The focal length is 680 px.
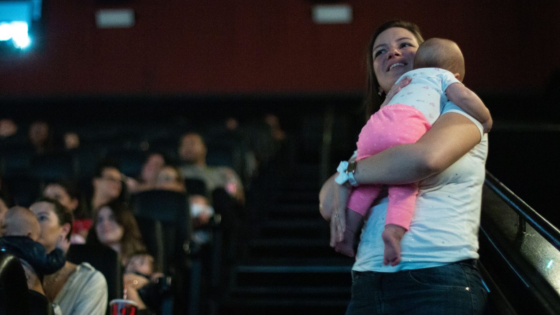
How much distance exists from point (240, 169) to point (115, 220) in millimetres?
2573

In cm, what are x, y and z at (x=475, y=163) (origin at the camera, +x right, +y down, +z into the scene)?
(39, 1, 135)

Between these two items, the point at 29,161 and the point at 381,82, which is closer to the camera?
the point at 381,82

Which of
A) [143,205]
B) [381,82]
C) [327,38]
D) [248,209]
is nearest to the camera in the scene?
[381,82]

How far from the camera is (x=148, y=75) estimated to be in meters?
9.50

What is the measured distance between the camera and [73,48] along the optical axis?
375 inches

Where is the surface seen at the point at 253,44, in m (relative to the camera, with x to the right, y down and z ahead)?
(-0.37, -1.55, 9.37)

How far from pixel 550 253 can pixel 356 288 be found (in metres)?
0.52

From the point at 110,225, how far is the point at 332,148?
192 inches

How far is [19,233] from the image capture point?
232 cm

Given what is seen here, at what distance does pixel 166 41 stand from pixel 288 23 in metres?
1.72

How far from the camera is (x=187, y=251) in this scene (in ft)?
12.2

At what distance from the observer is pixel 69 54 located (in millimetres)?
9548

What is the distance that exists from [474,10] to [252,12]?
9.58 ft

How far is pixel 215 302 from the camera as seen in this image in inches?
161

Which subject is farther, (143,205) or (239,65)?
(239,65)

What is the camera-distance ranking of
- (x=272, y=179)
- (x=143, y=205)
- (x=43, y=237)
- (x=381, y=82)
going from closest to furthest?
(x=381, y=82), (x=43, y=237), (x=143, y=205), (x=272, y=179)

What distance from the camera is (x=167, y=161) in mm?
4879

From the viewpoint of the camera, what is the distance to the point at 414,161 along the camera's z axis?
1.23 metres

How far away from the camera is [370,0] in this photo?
8.98 metres

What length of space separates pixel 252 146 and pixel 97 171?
2701 millimetres

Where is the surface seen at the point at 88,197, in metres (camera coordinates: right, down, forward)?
(-1.38, 0.29, 4.91)

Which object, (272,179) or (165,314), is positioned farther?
(272,179)
